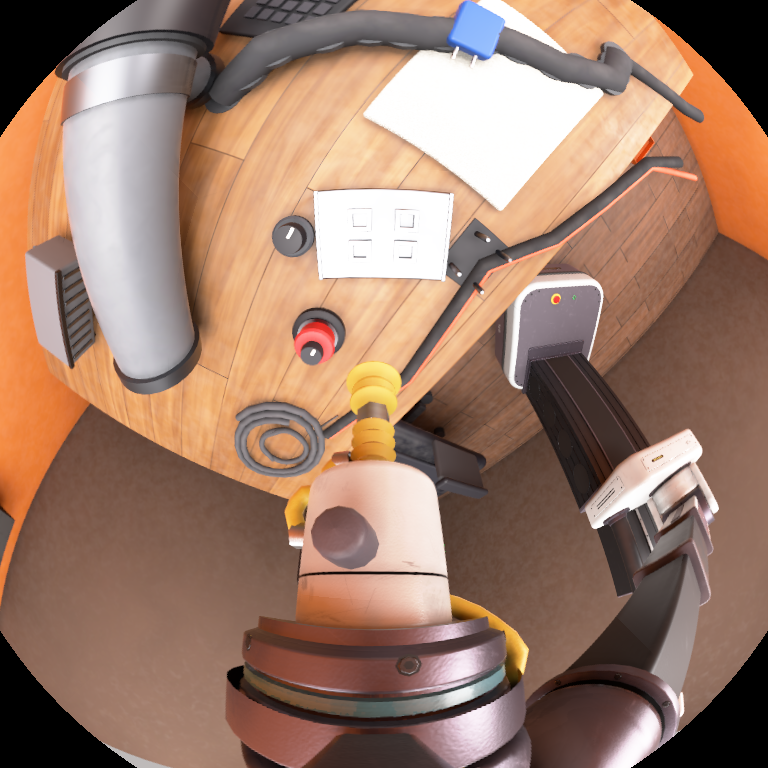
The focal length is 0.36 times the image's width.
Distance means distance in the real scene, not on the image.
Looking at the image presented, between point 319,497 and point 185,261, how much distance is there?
0.54 meters

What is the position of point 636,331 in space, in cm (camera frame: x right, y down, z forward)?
(170.3, -35.4, 127.7)

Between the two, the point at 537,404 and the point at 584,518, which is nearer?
the point at 537,404

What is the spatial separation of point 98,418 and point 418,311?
214.9cm

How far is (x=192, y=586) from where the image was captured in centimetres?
96.9

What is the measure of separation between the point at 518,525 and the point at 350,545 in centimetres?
213.2

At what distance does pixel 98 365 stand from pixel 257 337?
0.63 meters

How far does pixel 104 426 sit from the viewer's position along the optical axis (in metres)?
1.15

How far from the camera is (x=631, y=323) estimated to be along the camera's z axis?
1.24 meters

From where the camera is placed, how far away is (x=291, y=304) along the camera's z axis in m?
0.46

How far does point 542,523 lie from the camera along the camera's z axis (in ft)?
4.90

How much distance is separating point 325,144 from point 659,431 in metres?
1.96

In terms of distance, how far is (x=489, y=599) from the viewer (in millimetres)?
1484

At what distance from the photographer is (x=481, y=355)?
1.42 m

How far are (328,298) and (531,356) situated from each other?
1.00 m

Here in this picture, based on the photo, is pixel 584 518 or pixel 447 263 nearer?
pixel 447 263

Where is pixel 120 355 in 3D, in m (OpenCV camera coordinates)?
(-0.414, -0.045, 0.289)

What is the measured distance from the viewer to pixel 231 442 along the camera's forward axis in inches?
28.49

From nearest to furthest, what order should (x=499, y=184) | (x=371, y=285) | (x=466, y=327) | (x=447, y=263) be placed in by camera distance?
(x=499, y=184) → (x=447, y=263) → (x=371, y=285) → (x=466, y=327)

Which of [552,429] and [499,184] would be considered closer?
[499,184]

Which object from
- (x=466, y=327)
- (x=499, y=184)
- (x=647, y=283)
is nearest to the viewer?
(x=499, y=184)

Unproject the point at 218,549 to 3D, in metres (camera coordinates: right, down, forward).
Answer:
(-0.987, 0.987, 1.224)

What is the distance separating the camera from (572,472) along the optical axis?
2.695ft
